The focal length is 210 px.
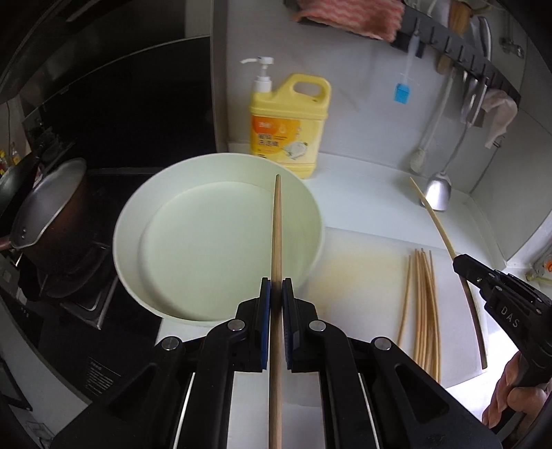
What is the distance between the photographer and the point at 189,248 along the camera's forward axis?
291 millimetres

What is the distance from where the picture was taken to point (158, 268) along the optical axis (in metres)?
0.264

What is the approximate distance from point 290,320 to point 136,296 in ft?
0.605

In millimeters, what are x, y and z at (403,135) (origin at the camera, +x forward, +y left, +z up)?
(396, -300, 225)

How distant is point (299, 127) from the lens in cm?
34.2

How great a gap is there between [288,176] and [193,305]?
0.237m

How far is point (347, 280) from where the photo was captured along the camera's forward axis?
0.291 m

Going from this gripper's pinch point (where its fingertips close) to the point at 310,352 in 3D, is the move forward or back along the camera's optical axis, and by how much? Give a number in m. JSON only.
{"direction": "back", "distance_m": 0.065}

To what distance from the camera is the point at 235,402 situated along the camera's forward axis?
0.186m

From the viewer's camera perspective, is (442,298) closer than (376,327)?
No

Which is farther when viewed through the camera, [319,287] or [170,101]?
[170,101]

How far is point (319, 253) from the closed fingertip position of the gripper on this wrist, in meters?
0.116

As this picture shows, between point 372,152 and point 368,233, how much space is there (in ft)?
0.715

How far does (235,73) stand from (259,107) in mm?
125

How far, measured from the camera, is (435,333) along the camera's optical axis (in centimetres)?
22.3

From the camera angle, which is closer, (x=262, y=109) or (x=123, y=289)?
(x=123, y=289)

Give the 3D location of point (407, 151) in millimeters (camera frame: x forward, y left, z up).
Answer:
(424, -324, 197)

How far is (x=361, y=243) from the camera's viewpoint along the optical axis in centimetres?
33.5

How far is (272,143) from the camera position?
0.371 metres

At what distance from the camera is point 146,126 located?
35.1cm

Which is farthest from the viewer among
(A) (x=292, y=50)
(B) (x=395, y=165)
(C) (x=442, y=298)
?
(B) (x=395, y=165)

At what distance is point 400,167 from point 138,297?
59.0 cm

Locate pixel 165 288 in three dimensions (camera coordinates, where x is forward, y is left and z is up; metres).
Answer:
(0.248, 0.148, -0.077)

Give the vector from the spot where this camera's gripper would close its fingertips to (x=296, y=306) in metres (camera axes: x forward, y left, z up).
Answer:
(-0.040, -0.009, 0.001)

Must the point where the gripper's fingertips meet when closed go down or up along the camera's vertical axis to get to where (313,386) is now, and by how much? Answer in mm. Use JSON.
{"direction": "down", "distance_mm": 150}

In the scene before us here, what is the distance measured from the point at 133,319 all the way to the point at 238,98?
455mm

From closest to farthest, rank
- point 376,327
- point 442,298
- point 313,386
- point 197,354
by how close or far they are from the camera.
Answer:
point 197,354 → point 313,386 → point 376,327 → point 442,298
